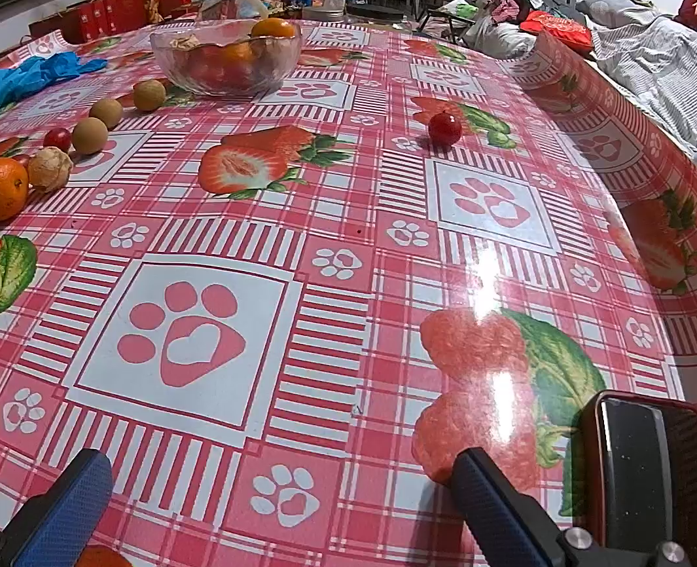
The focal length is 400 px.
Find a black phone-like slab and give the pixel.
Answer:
(649, 480)

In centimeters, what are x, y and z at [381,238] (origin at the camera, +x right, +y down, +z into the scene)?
(1.5, -2.0, 18.1)

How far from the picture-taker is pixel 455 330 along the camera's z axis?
0.490 feet

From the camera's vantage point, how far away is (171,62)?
0.839 ft

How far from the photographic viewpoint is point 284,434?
113mm

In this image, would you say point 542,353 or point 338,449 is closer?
point 338,449

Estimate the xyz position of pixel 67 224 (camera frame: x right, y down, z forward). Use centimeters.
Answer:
(-14.2, -3.6, 16.9)

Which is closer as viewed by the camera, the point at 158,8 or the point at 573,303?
the point at 573,303

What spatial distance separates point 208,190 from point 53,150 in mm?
104

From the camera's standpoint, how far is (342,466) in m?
0.109

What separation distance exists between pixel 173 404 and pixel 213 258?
67 millimetres

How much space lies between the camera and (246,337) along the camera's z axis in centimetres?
13.5

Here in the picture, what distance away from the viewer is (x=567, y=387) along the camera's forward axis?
13.8cm

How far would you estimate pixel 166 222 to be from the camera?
17.4 centimetres

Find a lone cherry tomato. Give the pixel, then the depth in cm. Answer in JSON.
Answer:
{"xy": [444, 126], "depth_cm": 24.5}

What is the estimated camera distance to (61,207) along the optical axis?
0.179m

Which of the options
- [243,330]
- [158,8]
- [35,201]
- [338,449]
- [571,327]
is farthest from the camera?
[158,8]

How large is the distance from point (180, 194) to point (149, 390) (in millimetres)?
113

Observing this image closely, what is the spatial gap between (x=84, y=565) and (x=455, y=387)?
0.131 m
